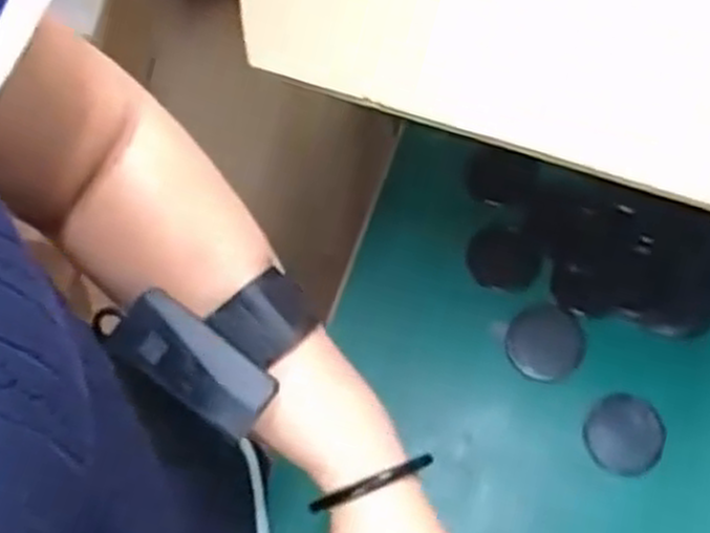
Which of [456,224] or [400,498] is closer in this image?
[400,498]

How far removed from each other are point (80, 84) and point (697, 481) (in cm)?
51.5

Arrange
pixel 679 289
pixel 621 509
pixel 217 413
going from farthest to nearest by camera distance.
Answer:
pixel 621 509 → pixel 679 289 → pixel 217 413

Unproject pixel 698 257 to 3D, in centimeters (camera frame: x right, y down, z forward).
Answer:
(23.6, -0.6, 57.7)

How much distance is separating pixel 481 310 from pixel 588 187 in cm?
12.0

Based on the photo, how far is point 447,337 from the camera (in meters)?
0.575

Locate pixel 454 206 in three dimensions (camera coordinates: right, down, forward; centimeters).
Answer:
(7.2, -4.4, 61.1)

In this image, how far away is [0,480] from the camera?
19.3 cm

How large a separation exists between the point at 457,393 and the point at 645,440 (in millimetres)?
123

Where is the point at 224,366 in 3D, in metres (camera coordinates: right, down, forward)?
(-0.053, 0.041, 0.345)

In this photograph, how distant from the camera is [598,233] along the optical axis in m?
0.591

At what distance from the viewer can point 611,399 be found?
0.556m

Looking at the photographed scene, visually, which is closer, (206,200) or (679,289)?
(206,200)

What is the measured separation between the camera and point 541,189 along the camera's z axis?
0.606 metres

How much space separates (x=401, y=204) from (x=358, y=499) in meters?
0.281

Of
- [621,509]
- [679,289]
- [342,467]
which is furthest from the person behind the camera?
[621,509]

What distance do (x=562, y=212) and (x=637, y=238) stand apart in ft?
0.177

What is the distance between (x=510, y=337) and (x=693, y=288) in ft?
0.424

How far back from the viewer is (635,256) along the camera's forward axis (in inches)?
22.98

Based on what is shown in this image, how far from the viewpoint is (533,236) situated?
595 millimetres

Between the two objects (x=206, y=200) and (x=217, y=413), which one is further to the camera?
(x=206, y=200)

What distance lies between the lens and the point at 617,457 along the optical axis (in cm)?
54.1

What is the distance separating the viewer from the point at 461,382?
56.1cm
